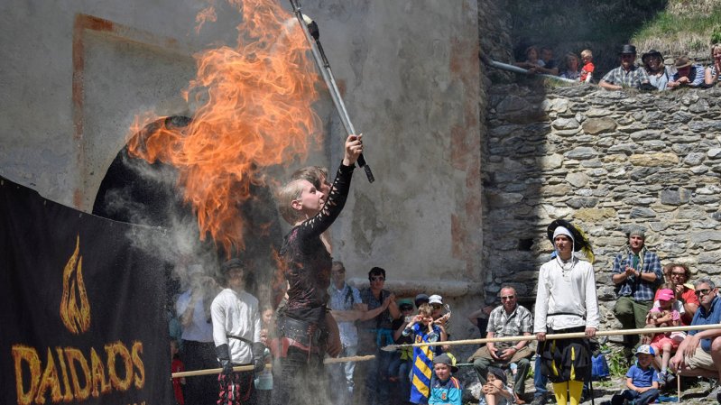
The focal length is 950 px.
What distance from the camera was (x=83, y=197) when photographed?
26.4 ft

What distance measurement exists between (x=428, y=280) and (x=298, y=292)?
6808 millimetres

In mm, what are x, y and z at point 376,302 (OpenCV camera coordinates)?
(180, 1111, 10562)

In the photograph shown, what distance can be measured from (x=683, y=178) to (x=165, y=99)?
25.3ft

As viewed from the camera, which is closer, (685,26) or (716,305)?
(716,305)

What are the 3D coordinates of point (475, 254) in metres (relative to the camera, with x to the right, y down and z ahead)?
(1.63, 0.74, 13.51)

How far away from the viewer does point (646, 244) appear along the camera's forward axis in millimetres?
13258

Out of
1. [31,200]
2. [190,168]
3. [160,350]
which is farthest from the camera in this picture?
[190,168]

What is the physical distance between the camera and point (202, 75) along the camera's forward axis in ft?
30.0

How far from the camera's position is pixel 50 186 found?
7.71 meters

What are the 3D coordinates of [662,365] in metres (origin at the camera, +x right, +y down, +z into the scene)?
(3.26, 1.76, 10.28)

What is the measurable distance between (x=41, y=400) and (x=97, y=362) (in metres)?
0.40

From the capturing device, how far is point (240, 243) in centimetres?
1077

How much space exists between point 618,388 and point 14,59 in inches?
297

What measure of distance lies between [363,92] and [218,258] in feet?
8.75

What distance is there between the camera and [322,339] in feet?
19.5

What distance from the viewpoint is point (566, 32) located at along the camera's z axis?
15.8 m

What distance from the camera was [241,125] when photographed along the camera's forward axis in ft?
24.9

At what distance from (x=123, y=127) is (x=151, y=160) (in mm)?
463

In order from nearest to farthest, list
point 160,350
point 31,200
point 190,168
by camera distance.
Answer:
point 31,200 → point 160,350 → point 190,168

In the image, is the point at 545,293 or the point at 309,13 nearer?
the point at 545,293

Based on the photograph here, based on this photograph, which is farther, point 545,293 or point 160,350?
point 545,293

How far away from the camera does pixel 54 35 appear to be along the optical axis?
783cm
